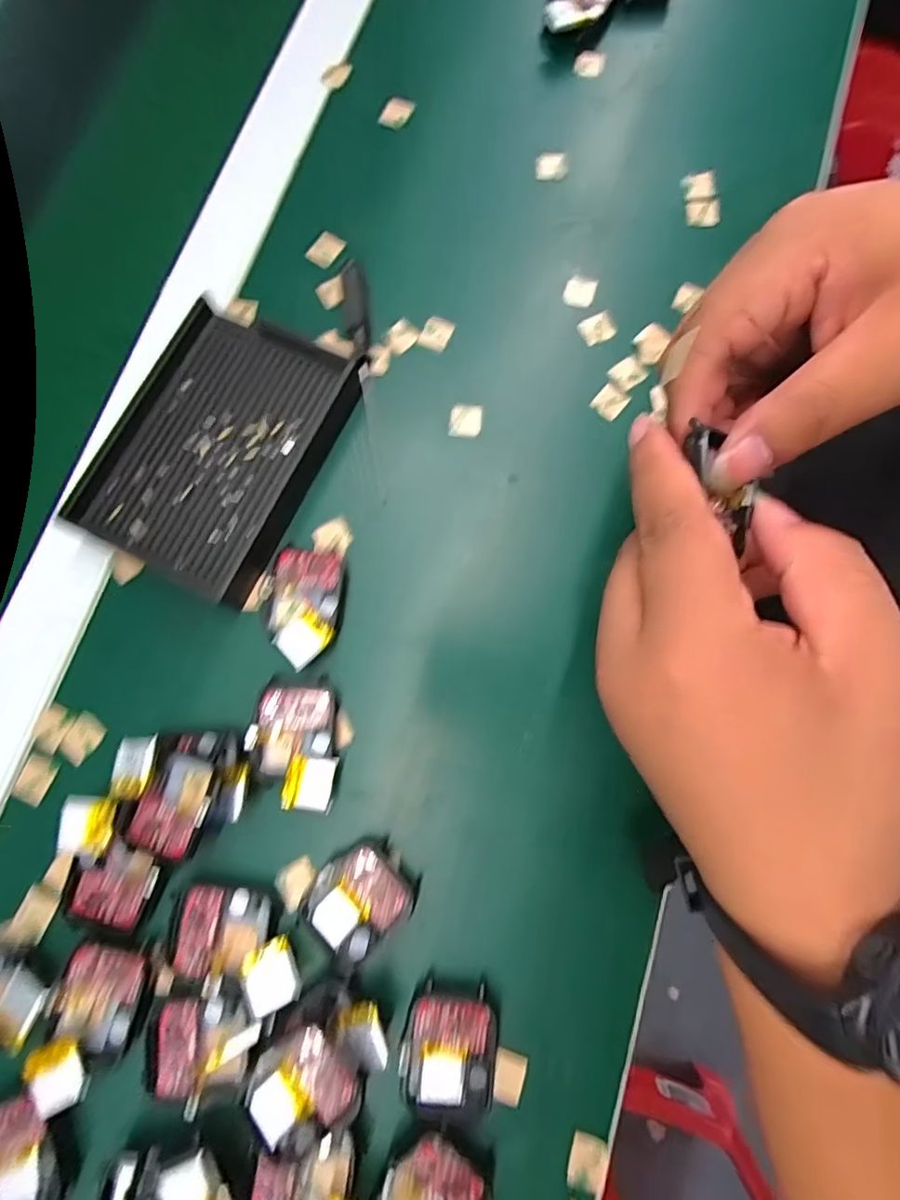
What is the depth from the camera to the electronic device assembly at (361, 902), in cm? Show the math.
Edge pixels: (318, 937), (400, 858)
Actual span across the line of sight ≈ 5.0 cm
Span in pixels = √((400 - 318)² + (937 - 858)²) = 114 px
Focal length ≈ 530 px
Distance = focal length · actual span / span in pixels = 530 · 5.0 / 114 = 23.2 cm
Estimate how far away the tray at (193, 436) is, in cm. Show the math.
Edge pixels: (280, 329), (148, 567)
Actual span across the line of sight ≈ 13.6 cm
Span in pixels = √((280 - 148)² + (567 - 329)²) = 272 px
Distance = focal length · actual span / span in pixels = 530 · 13.6 / 272 = 26.5 cm
